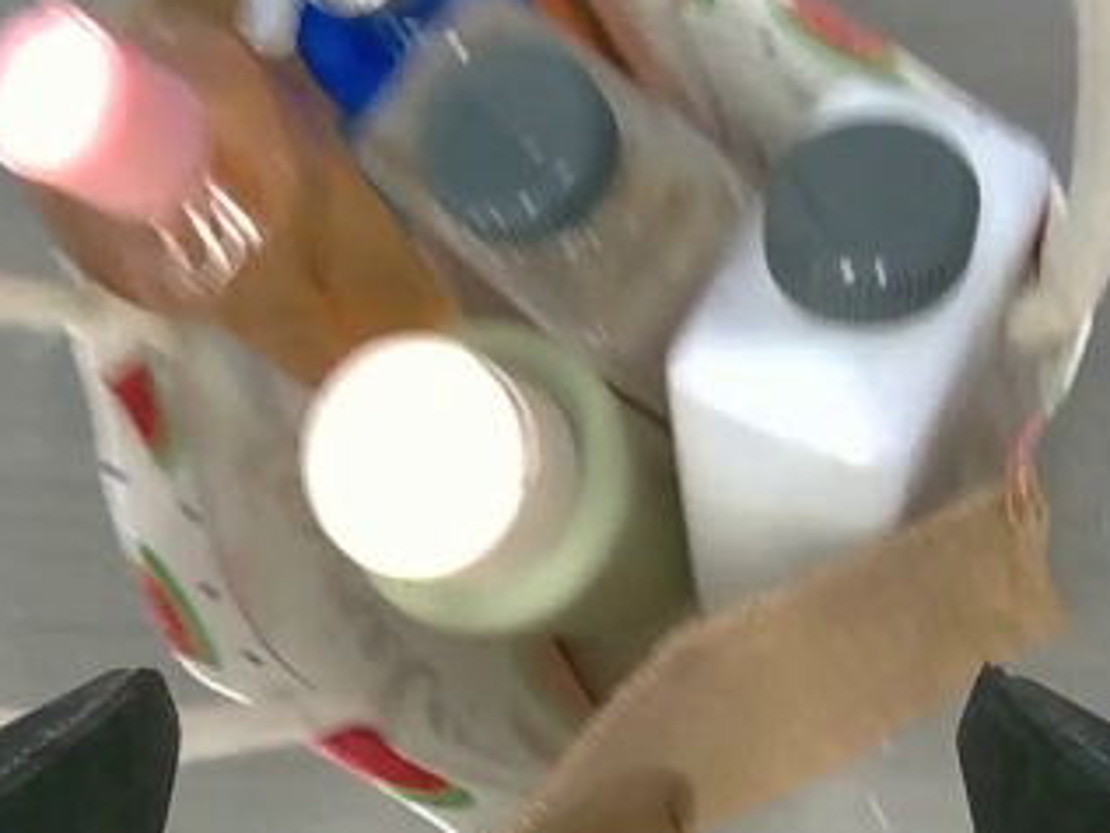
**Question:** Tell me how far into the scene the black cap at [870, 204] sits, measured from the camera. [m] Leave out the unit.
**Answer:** 0.235

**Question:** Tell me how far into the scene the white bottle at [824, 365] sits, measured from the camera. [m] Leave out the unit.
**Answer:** 0.241

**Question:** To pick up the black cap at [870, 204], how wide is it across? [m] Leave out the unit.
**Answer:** 0.035

